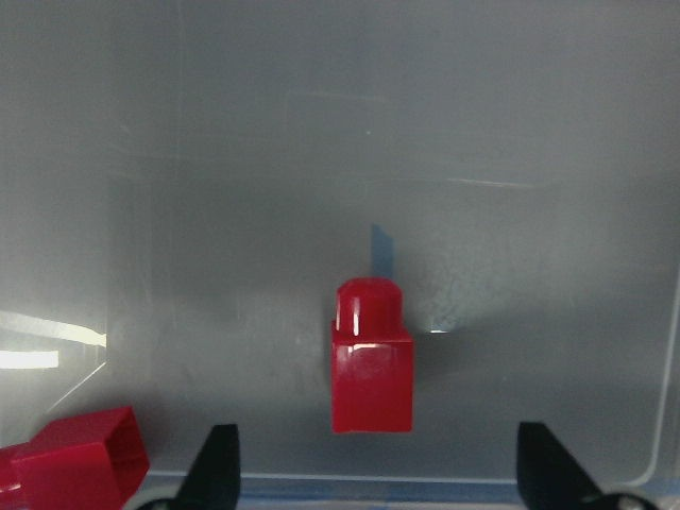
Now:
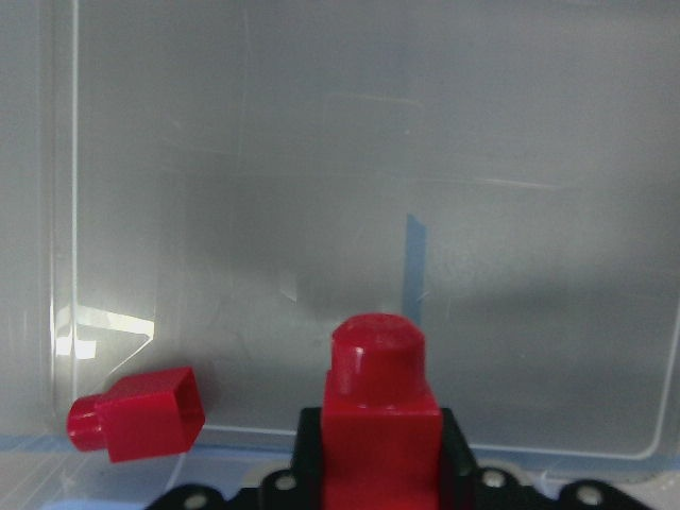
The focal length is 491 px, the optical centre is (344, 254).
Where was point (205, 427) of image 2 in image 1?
[150, 474]
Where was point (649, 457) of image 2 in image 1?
[646, 482]
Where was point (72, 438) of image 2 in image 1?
out of view
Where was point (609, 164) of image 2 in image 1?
[592, 161]
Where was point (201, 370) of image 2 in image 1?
[143, 407]
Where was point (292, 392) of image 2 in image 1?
[249, 429]
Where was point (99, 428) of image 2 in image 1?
[18, 488]
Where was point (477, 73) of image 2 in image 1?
[443, 64]
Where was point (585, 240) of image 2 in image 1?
[569, 247]
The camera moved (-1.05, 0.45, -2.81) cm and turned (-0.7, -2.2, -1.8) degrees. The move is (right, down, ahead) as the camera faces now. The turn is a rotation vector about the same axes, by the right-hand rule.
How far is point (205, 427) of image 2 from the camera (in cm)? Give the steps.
In image 1: (150, 474)
Lens distortion: small
With the camera's turn undone = (150, 474) rotated by (0.7, 2.2, 1.8) degrees = (166, 458)
Shift in x = 166 − 205 = -39 px
Pixels from centre = 166 − 344 = -178 px
Depth = (focal length × move right − pixels from centre × move ahead) / shift = (491 × (-1.05) − (-178) × (-2.81)) / (-39) = (-515.55 − 500.18) / (-39) = -1015.73 / (-39) = 26.0 cm
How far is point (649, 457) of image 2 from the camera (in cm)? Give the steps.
In image 1: (646, 482)
Lens distortion: small
With the camera's turn undone = (646, 482) rotated by (0.7, 2.2, 1.8) degrees = (663, 490)
Shift in y = 490 − 457 = 33 px
Pixels from centre = 490 − 254 = 236 px
Depth = (focal length × move down − pixels from centre × move ahead) / shift = (491 × 0.45 − 236 × (-2.81)) / 33 = (220.95 − (-663.16)) / 33 = 884.11 / 33 = 26.8 cm
